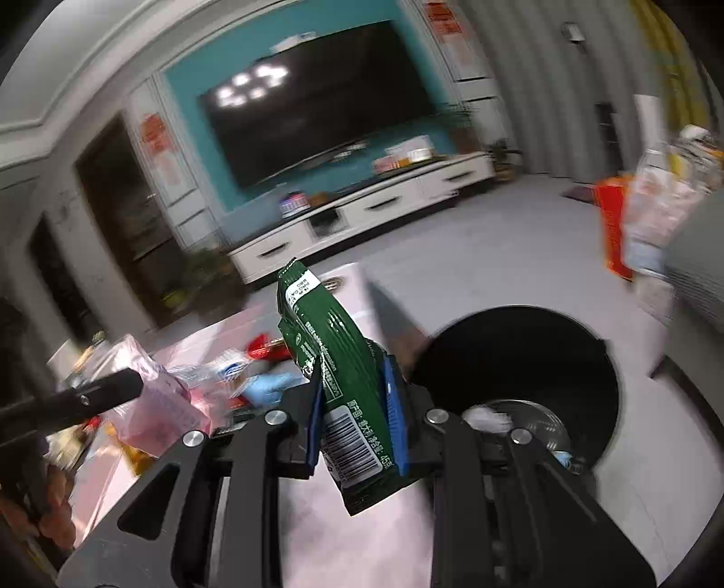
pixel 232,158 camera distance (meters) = 1.8
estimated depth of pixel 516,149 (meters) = 1.9
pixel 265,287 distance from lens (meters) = 2.0
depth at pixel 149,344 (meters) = 2.3
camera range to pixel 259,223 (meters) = 1.9
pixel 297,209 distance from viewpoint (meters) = 1.9
